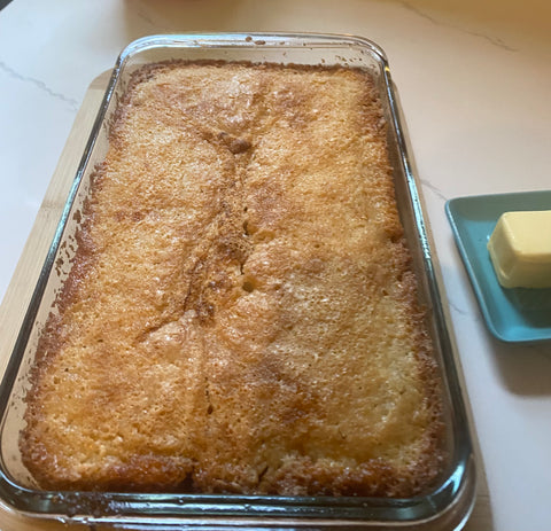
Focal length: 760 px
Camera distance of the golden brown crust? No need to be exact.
About 46 centimeters.

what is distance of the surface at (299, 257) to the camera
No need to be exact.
Close to 48 centimeters.

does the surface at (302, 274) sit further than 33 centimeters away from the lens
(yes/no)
Yes.

